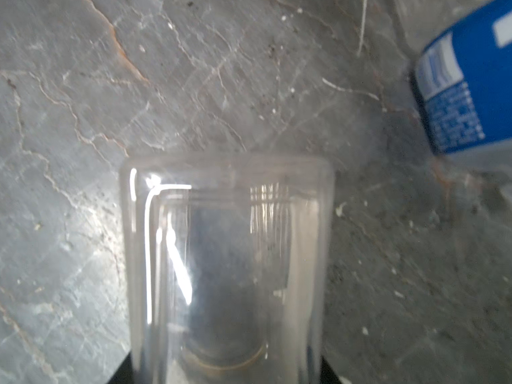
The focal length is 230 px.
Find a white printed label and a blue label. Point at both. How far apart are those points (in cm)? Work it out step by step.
White printed label: at (439, 74), depth ≈ 9.5 cm
Blue label: at (490, 70), depth ≈ 7.9 cm
Gap across the image ≈ 0.7 cm
Depth gap = 9.5 - 7.9 = 1.6 cm
Total distance = √(gap across the image² + depth gap²) = √(0.7² + 1.6²) = 1.7 cm
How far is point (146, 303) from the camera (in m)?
0.11
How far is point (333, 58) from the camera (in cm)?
12.2
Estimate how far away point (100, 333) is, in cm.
11.2
